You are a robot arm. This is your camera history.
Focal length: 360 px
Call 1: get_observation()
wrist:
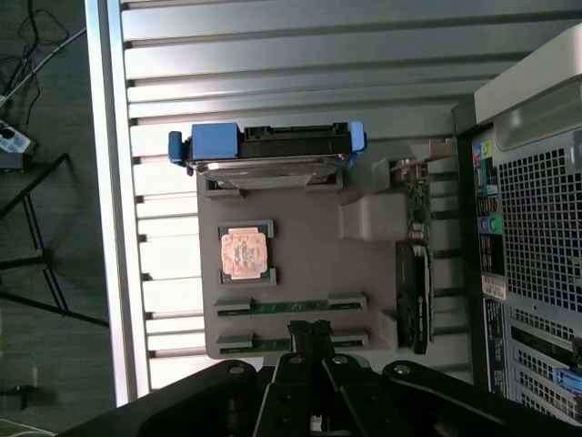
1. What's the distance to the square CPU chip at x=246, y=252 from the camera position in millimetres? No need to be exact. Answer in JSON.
{"answer_mm": 344}
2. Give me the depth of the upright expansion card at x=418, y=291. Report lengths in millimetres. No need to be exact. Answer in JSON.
{"answer_mm": 287}
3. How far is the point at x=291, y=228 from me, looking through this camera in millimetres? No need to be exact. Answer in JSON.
{"answer_mm": 357}
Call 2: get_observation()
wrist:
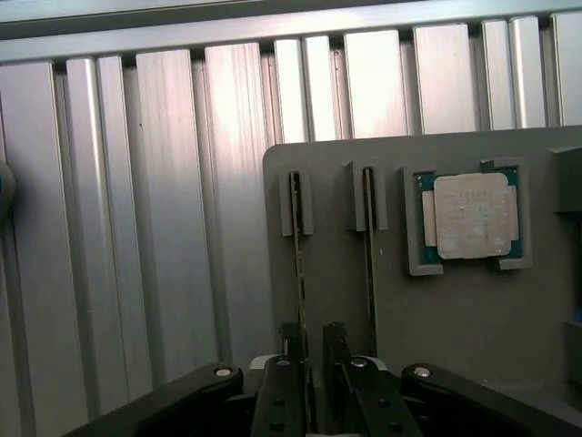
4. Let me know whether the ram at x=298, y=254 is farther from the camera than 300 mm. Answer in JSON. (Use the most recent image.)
{"answer": false}
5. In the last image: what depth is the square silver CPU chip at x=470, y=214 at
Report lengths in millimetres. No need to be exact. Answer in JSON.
{"answer_mm": 182}
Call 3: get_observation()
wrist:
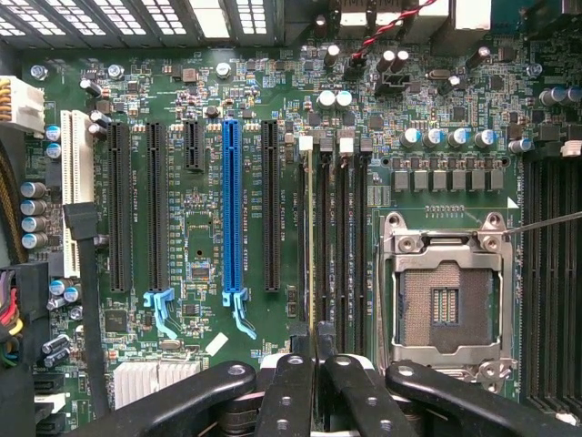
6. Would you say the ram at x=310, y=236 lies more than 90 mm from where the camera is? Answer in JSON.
{"answer": true}
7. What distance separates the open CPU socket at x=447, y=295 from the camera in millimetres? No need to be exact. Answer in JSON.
{"answer_mm": 197}
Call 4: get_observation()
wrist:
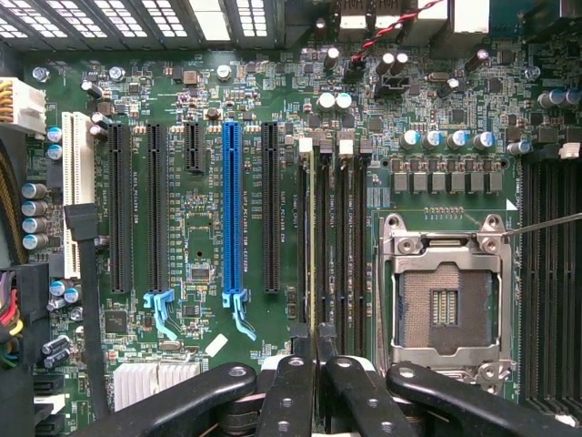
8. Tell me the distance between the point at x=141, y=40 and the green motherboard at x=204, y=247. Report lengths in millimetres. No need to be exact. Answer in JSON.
{"answer_mm": 115}
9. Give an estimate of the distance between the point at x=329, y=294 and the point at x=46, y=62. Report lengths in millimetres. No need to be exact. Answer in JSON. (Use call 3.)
{"answer_mm": 201}
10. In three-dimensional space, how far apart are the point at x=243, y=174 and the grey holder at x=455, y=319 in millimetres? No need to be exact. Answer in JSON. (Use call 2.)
{"answer_mm": 143}
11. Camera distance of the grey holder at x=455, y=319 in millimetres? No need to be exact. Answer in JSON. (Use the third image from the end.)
{"answer_mm": 196}
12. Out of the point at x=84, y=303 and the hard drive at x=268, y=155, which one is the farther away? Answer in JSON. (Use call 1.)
{"answer": "point at x=84, y=303"}
